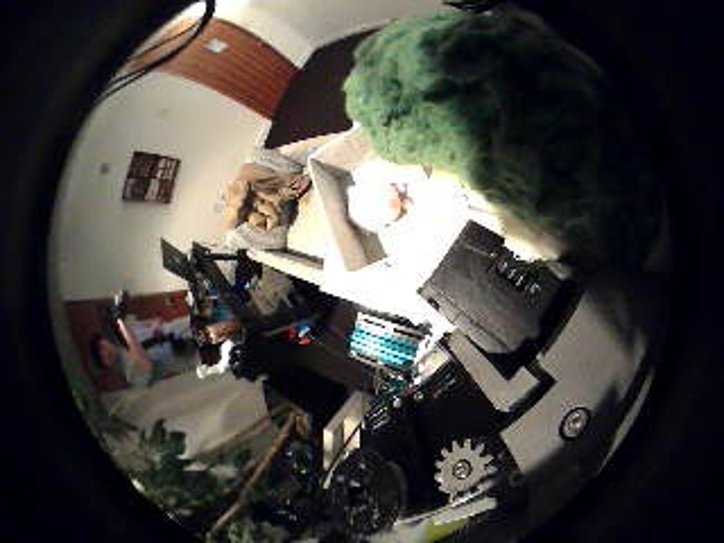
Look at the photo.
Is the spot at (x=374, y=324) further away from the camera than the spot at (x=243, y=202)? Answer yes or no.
no
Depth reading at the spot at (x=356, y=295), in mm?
518
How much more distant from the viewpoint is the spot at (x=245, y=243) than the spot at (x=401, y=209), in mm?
453
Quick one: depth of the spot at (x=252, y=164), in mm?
794
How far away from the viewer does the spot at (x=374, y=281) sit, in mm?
494
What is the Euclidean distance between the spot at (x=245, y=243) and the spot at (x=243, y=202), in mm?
251
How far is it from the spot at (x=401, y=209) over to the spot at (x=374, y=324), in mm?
378
